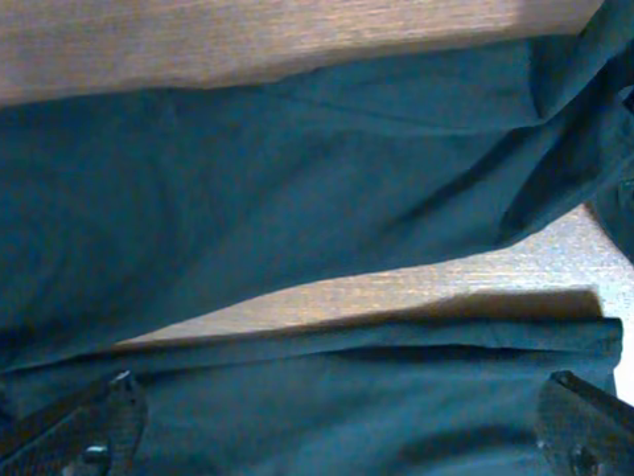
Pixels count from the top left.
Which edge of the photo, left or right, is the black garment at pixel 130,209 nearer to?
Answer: Left.
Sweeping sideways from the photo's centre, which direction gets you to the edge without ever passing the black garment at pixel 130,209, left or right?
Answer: Right.
